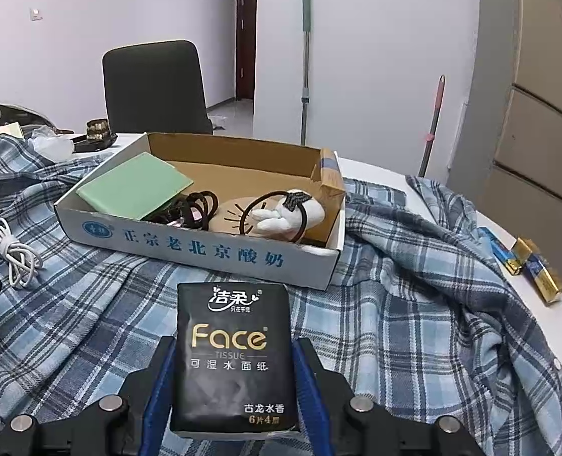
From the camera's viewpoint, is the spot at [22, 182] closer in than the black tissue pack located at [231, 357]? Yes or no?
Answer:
No.
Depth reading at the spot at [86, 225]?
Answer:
The camera's distance to the spot at [86, 225] comes out to 22.3 cm.
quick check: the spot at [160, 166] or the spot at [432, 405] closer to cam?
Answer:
Of the spot at [160, 166] and the spot at [432, 405], the lower depth value goes to the spot at [432, 405].
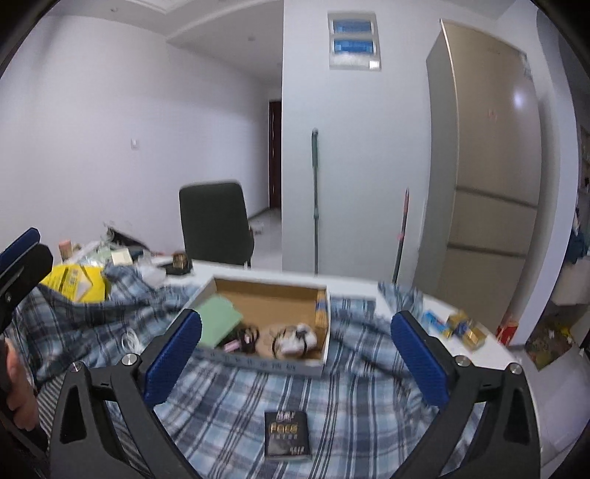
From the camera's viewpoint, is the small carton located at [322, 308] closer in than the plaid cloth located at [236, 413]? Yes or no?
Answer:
No.
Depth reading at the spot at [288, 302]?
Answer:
The camera's distance to the spot at [288, 302] comes out to 44.4 cm.
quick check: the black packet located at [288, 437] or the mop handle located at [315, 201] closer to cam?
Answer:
Of the black packet located at [288, 437] and the mop handle located at [315, 201], the lower depth value goes to the black packet.
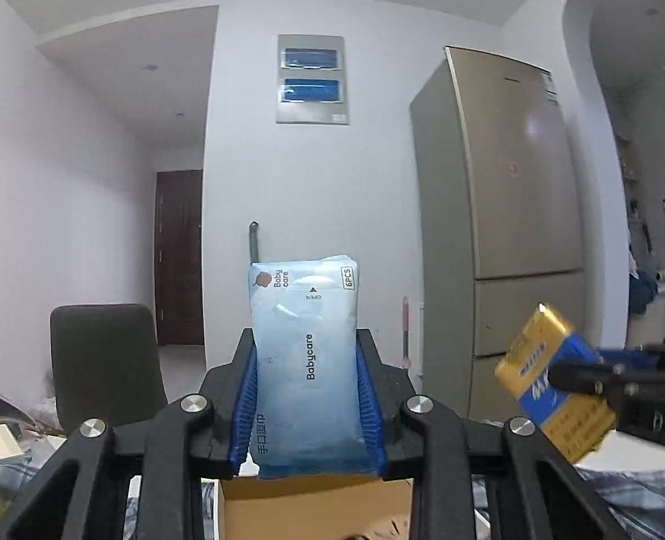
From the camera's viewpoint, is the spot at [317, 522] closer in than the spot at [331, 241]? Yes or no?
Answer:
Yes.
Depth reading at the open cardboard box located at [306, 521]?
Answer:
The camera's distance to the open cardboard box located at [306, 521] comes out to 30.8 cm.
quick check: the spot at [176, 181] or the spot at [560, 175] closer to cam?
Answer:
Of the spot at [176, 181] and the spot at [560, 175], the lower depth value goes to the spot at [560, 175].
